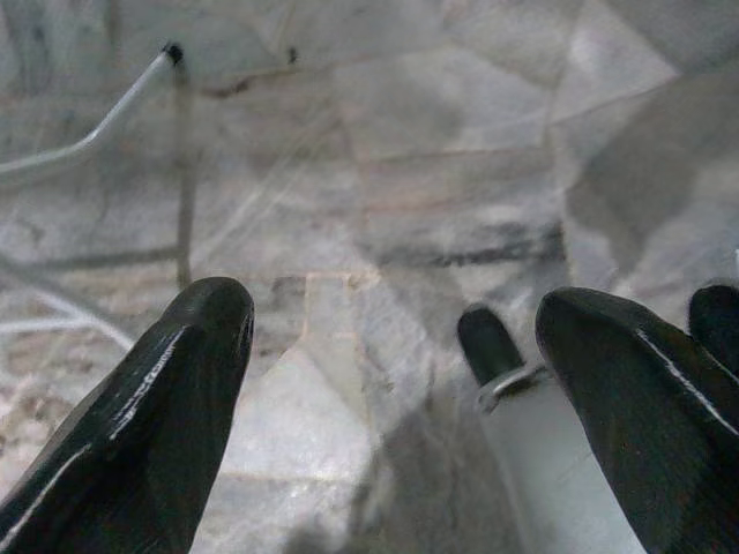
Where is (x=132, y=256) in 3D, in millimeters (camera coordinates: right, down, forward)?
(-388, -35, 752)

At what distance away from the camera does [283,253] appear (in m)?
0.706

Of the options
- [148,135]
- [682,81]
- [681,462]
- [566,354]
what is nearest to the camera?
[681,462]

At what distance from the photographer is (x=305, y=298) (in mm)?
699

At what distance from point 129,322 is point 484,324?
0.557 m

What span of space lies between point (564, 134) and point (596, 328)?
2.113 feet

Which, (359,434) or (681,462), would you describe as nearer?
(681,462)

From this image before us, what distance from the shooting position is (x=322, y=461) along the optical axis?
0.688 m

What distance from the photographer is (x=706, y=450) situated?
0.058 metres

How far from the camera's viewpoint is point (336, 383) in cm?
68.7

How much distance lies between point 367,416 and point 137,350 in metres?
0.639

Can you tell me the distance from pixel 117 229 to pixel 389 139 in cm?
46.5

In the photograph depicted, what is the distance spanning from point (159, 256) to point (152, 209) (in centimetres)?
7.7

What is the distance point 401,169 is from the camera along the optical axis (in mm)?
679

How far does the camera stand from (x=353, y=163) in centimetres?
69.1

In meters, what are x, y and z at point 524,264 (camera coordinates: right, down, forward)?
(0.213, -0.019, 0.647)

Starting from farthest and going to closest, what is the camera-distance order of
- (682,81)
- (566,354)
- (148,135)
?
(148,135)
(682,81)
(566,354)

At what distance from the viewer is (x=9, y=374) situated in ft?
2.618

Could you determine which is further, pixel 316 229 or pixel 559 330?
pixel 316 229

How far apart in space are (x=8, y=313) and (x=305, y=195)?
1.852 feet

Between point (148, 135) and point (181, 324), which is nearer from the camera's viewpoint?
point (181, 324)

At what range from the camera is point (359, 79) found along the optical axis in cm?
69.4

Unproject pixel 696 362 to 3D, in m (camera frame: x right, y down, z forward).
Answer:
(0.045, 0.012, 0.064)
